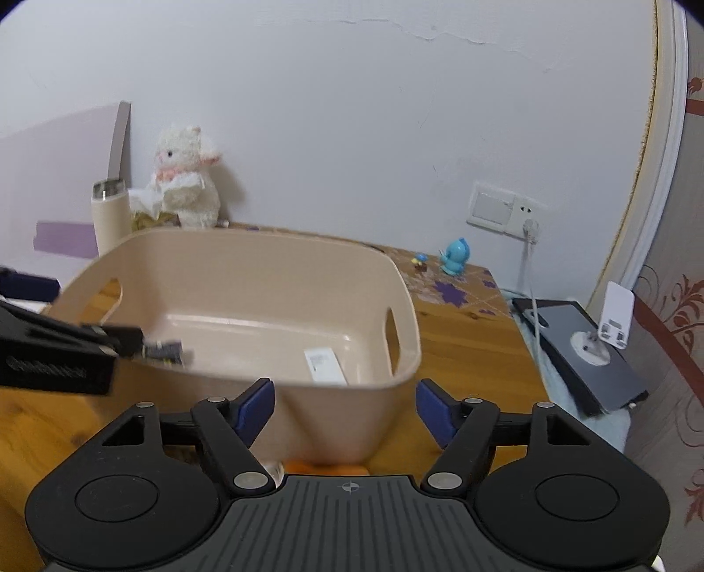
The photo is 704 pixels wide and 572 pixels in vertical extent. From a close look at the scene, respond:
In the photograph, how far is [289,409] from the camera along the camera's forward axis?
0.19 m

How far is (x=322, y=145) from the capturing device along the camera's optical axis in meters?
0.58

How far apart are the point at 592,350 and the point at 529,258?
0.24m

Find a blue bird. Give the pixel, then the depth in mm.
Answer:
[456,258], 585 mm

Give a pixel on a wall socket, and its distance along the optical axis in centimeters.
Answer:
(502, 214), 60.4 centimeters

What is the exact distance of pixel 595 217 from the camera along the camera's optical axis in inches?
22.43

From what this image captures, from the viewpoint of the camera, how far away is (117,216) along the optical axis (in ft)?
1.26

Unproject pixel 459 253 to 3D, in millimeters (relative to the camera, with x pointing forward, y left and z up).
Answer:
(579, -200, 100)

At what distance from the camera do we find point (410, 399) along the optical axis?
1.097 ft

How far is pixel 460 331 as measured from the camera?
1.489 ft

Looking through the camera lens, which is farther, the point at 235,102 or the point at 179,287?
the point at 235,102

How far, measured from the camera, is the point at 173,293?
1.188ft

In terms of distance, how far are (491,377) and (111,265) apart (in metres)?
0.46

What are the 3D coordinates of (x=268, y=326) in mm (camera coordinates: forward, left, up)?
(385, 99, -22)

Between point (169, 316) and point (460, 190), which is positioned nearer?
point (169, 316)

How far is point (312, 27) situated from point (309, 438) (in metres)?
0.65

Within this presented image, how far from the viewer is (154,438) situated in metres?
0.07

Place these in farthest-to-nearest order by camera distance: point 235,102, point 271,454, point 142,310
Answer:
point 235,102
point 142,310
point 271,454

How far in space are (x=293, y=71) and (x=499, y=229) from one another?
520 millimetres
